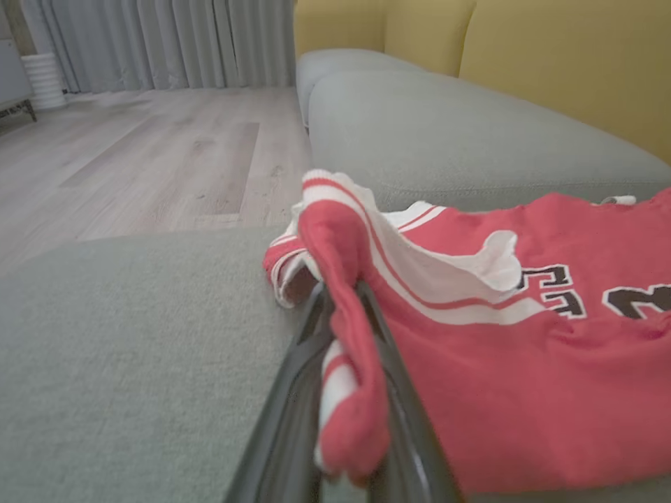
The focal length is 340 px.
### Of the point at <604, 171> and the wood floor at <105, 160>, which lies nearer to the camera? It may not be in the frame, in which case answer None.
point at <604, 171>

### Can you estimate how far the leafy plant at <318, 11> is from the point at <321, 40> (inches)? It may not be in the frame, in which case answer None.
None

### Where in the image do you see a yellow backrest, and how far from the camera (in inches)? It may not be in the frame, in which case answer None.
<593, 70>, 29.3 in

